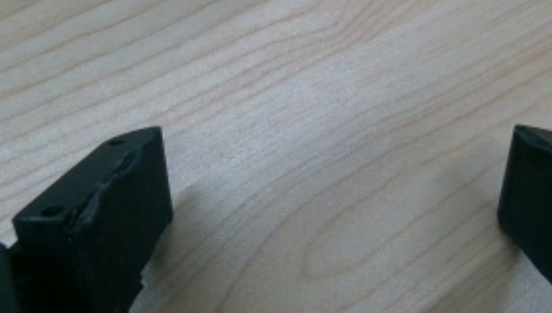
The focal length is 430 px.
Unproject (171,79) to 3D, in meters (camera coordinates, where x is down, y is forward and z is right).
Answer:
(-0.022, 0.121, -0.029)

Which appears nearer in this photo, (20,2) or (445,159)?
(445,159)

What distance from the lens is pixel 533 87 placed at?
0.375 ft

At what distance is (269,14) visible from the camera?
129mm

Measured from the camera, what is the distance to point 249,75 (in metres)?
0.120

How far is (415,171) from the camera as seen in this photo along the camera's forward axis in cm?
10.5

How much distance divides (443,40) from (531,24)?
2.9cm

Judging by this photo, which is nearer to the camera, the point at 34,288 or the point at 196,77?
the point at 34,288

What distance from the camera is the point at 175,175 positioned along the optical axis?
109 millimetres

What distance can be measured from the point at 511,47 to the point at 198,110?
9.2cm

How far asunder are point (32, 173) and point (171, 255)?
0.043 metres

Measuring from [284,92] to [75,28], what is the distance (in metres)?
0.066

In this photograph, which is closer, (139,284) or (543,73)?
(139,284)

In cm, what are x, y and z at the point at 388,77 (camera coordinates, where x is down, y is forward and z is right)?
(-2.2, 11.8, 3.2)

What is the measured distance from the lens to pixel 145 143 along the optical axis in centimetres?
8.7

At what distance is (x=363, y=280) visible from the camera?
0.095 metres

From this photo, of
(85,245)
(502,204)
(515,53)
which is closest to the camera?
(85,245)

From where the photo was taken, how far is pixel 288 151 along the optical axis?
0.360 ft

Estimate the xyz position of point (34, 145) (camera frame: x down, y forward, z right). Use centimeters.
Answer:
(-0.3, 11.5, -6.2)

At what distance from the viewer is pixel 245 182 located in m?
0.107

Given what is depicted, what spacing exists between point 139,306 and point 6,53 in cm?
8.5

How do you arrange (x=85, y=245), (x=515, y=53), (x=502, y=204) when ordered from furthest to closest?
(x=515, y=53), (x=502, y=204), (x=85, y=245)

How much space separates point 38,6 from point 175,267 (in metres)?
0.093
